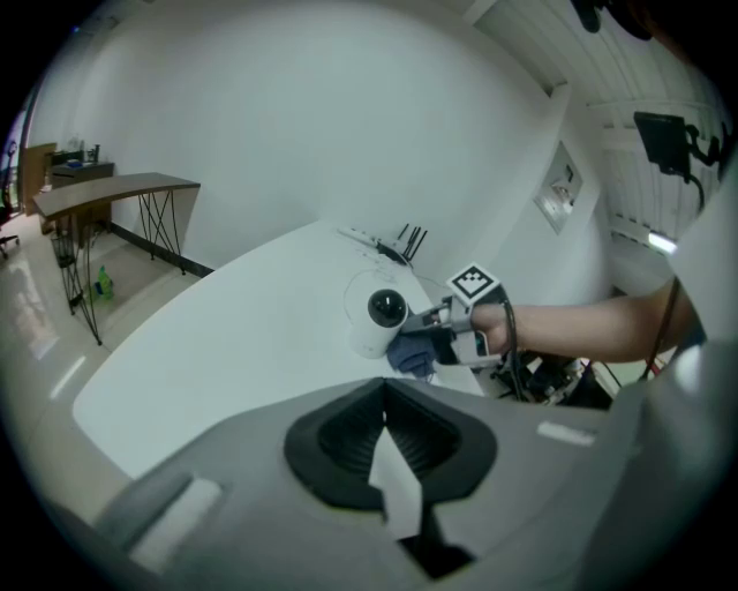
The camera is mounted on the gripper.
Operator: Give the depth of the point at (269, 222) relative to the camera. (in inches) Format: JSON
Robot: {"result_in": 37.3}
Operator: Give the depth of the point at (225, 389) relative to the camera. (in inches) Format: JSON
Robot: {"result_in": 5.5}
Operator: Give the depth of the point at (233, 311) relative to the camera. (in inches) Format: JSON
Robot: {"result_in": 8.9}
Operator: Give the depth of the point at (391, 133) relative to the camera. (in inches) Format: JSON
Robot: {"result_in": 30.3}
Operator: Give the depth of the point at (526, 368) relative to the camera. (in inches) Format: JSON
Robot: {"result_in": 47.2}
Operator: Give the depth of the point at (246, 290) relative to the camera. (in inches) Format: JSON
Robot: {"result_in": 10.7}
